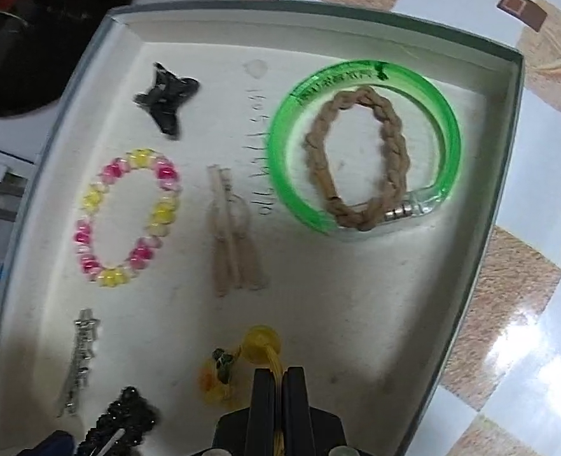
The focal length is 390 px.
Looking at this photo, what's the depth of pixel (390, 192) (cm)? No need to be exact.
About 13 cm

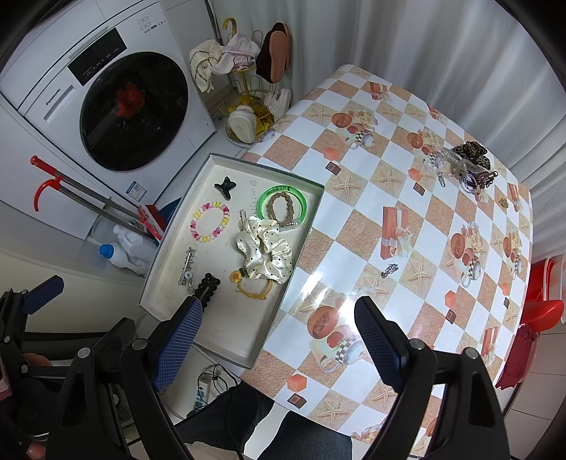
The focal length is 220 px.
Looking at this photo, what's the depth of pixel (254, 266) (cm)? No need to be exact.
About 28 cm

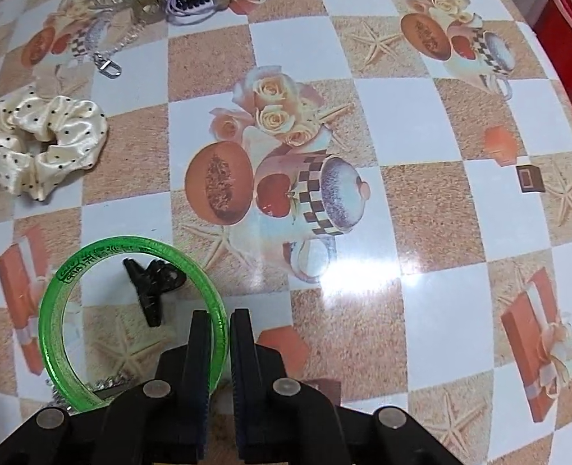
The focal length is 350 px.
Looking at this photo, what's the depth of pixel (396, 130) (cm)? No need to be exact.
About 21 cm

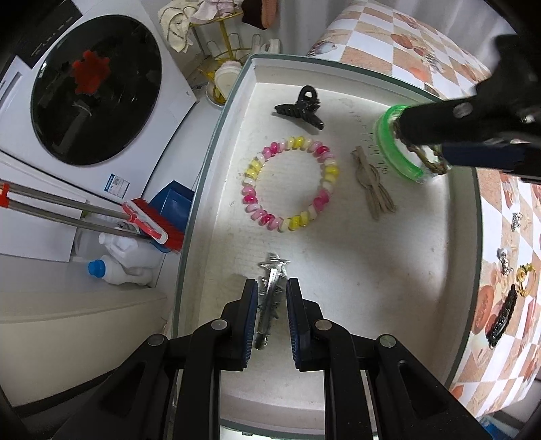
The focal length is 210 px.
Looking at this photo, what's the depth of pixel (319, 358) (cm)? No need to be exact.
About 6 cm

